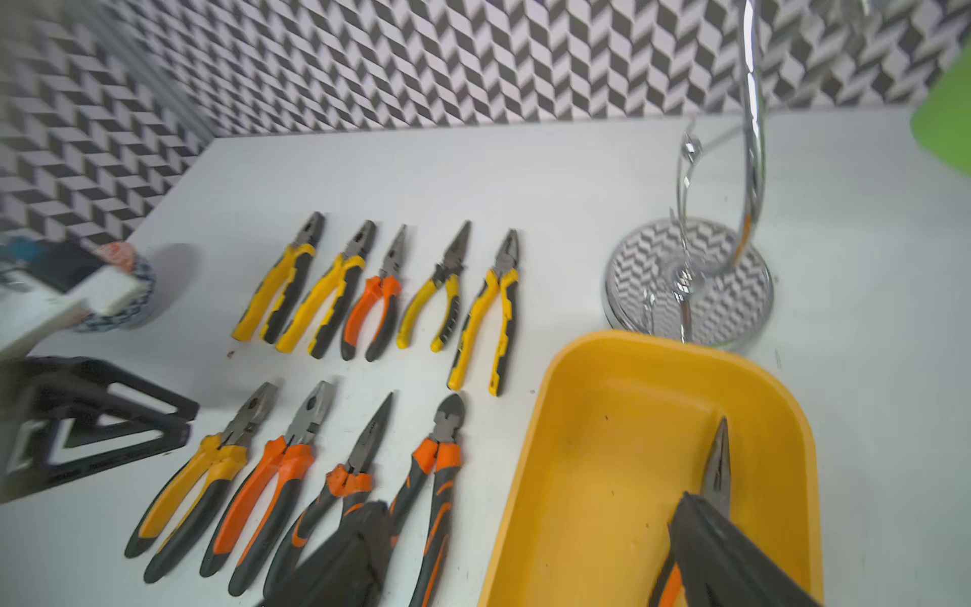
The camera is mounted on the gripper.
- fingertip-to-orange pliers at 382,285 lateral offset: 143 mm left
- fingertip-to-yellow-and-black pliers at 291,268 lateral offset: 276 mm left
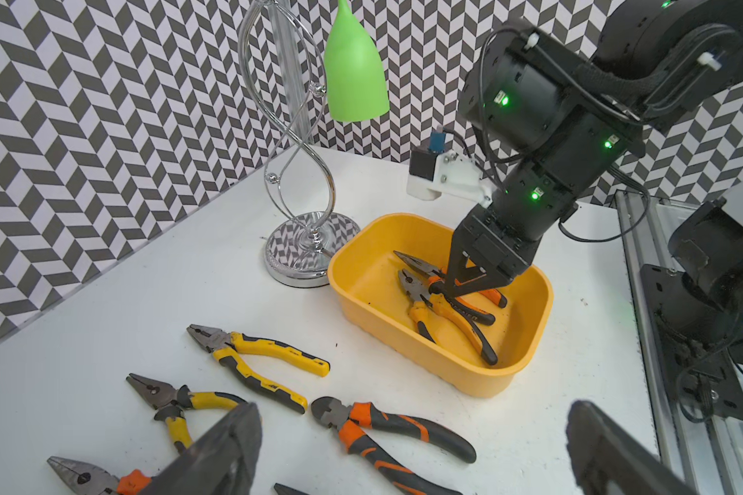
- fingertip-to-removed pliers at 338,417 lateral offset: 55 mm left
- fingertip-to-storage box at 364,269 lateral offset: 44 mm left
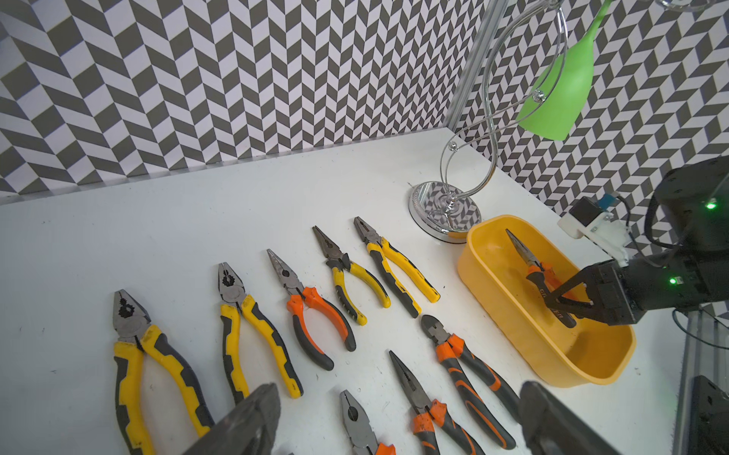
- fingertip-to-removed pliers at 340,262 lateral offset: 63 mm left
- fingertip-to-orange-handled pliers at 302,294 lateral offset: 102 mm left
